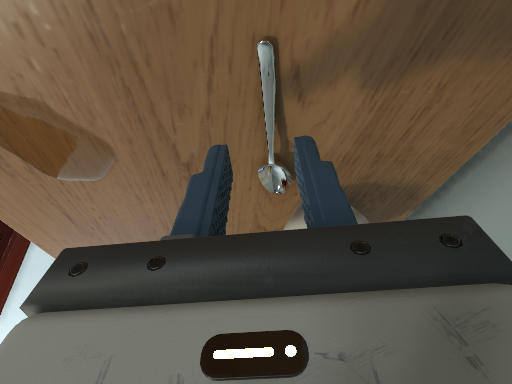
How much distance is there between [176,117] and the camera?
7.90 inches

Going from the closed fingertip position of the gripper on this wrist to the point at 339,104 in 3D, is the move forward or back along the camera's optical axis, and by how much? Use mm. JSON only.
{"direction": "forward", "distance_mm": 32}

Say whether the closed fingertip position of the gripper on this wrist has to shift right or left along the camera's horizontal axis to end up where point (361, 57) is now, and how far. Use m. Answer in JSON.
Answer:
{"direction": "right", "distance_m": 0.057}

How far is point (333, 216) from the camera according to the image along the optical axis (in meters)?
0.099

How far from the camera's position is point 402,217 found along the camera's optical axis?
33.5 centimetres

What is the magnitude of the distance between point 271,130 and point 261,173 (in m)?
0.058

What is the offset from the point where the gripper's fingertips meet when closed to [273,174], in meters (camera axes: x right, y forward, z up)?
(0.012, 0.093, -0.004)

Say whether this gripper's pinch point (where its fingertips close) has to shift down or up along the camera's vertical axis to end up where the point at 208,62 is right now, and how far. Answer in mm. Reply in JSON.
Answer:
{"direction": "up", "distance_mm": 54}

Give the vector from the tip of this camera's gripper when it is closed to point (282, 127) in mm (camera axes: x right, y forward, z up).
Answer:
(16, 49, 27)

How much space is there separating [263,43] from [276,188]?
5.32 inches

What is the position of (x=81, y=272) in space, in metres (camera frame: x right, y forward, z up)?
(-0.044, 0.074, -0.020)

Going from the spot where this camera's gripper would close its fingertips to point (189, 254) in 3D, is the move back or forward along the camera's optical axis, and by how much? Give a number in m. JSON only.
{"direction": "back", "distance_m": 0.088}

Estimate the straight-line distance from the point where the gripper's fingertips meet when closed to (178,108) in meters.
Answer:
0.072

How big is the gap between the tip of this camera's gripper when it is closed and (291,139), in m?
0.067

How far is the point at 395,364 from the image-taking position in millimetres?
48

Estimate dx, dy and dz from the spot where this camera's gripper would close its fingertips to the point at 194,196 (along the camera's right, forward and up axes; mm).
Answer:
(-28, -43, -22)

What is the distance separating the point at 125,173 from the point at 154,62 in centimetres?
11.7

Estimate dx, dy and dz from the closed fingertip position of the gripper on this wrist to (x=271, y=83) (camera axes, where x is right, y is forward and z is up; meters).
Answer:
(0.006, 0.012, 0.045)

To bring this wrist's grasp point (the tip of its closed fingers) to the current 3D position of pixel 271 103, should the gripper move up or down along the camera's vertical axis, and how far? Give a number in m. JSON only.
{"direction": "up", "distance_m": 0.036}

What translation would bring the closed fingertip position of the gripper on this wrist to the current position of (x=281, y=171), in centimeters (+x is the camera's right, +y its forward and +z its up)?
(1.8, 8.7, -0.2)
